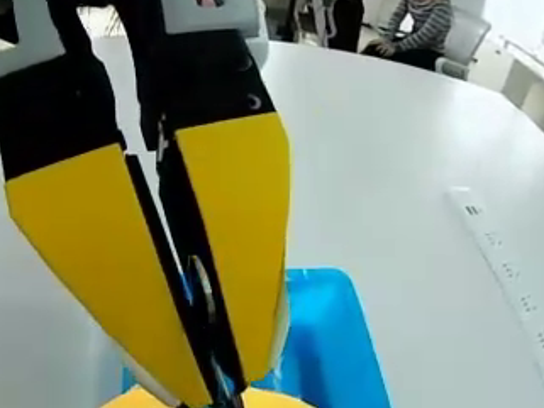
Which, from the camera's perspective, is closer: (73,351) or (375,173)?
(73,351)

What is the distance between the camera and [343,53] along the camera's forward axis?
2.325 ft

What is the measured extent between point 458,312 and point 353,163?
0.19 m

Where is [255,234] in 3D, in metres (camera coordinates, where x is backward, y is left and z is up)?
(-0.061, 0.003, -0.005)

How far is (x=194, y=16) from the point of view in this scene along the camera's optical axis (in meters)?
0.07

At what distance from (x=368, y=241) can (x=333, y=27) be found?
2282mm

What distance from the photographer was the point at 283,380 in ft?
0.64

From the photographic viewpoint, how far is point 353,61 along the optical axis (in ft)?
2.21

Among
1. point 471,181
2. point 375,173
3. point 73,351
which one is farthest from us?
point 471,181

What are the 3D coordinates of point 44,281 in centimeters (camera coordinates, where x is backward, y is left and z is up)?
(-20.6, 15.4, -5.3)

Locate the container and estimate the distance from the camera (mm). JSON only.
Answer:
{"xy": [346, 352], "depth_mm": 184}

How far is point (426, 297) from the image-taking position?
267mm

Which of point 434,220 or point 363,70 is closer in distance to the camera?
point 434,220

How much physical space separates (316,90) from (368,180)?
208mm

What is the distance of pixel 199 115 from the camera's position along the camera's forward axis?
62mm

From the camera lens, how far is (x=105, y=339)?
0.620ft

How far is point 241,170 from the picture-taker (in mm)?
62
